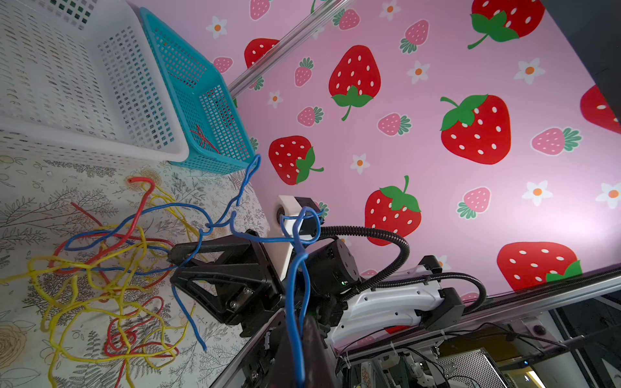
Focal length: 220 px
Which is farther out, the surface at (133, 125) or the surface at (55, 209)? Use a full sentence.
For the surface at (133, 125) versus the surface at (55, 209), the deeper object is the surface at (133, 125).

In this picture, how far from the camera is the surface at (310, 70), in cm? Use a full sentence.
The surface at (310, 70) appears at a camera distance of 76.4 cm.

Is the surface at (74, 342) nearer to the point the photo was taken from than the surface at (161, 14)? (yes/no)
Yes

I'd like to know the distance between the surface at (523, 87) and the surface at (161, 14). Use cm. Reply in plain English.
Straight-line distance, the surface at (523, 87) to the surface at (161, 14): 94.5 cm.

What is the true 3D distance from the surface at (199, 141) to the surface at (55, 209), in cm? Use a full sentence.
The distance from the surface at (199, 141) to the surface at (55, 209) is 37.7 cm.

For this image, determine the depth of the surface at (523, 87). Use cm. Use a full sentence.
Measured from the camera, the surface at (523, 87) is 57.7 cm away.

Estimate how far from the lens the surface at (199, 141) is. Use cm. Use a full sentence.
The surface at (199, 141) appears at a camera distance of 61.8 cm.

Find the distance between the surface at (74, 342) and the surface at (310, 70). Use cm. Use a full sentence.
The segment joining the surface at (74, 342) and the surface at (310, 70) has a length of 83.4 cm.

